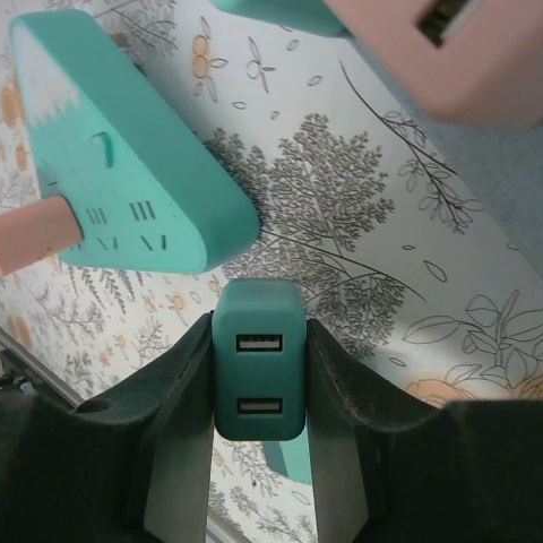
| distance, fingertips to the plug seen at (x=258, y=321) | 31 mm. |
